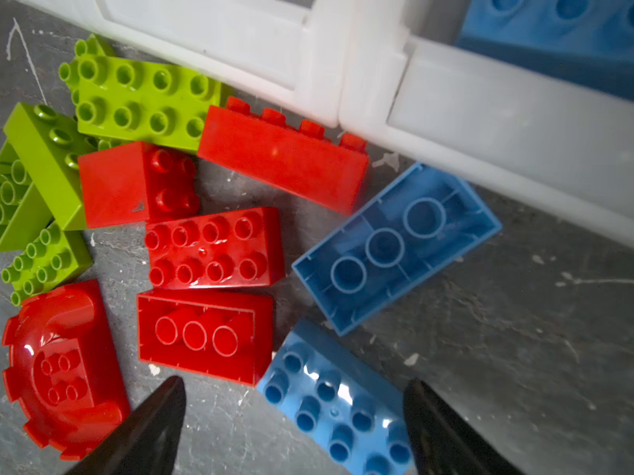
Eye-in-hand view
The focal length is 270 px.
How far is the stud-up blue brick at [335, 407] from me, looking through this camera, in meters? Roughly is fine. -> The camera is 0.11 metres from the stud-up blue brick at [335, 407].
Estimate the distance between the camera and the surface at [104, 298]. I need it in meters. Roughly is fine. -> Its depth is about 0.16 metres.
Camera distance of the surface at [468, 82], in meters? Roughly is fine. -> The surface at [468, 82] sits about 0.07 metres away.
